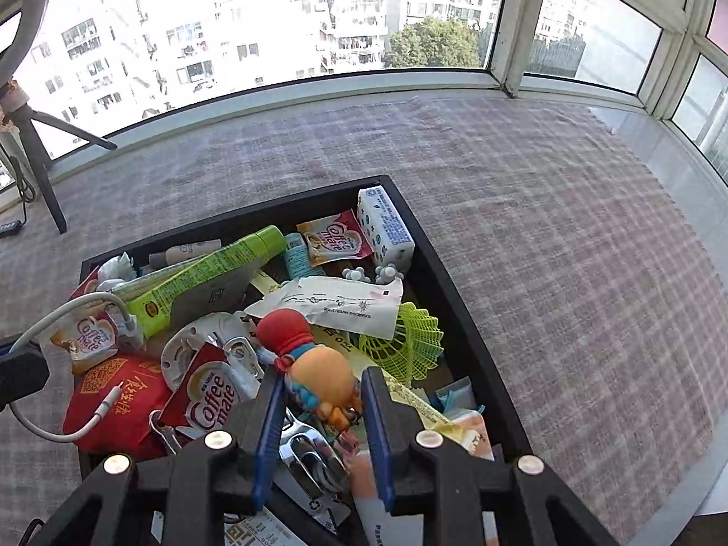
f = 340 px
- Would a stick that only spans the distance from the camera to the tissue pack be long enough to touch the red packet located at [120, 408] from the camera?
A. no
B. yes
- B
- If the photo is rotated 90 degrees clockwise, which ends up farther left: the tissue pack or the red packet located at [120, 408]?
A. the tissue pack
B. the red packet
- B
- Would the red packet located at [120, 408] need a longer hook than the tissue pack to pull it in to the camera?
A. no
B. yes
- A
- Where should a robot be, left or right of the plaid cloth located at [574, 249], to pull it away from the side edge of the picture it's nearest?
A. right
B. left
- B
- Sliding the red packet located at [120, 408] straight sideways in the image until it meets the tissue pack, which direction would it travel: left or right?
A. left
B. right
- B
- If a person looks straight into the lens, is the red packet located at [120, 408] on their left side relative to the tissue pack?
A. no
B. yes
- A
